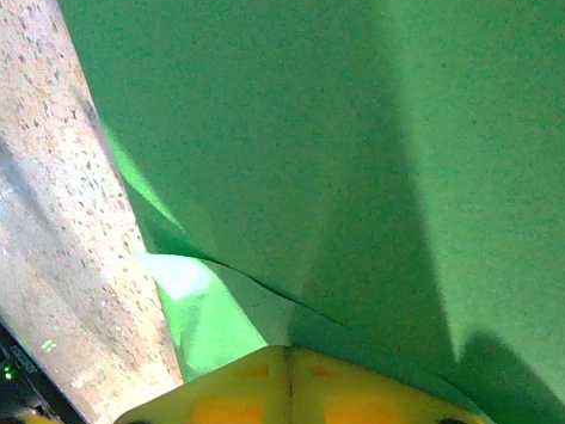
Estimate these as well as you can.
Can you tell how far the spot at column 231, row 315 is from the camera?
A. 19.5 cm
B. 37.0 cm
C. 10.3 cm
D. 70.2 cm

C

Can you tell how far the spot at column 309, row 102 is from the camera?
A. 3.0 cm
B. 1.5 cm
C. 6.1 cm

C

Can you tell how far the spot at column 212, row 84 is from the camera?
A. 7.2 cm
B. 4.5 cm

A

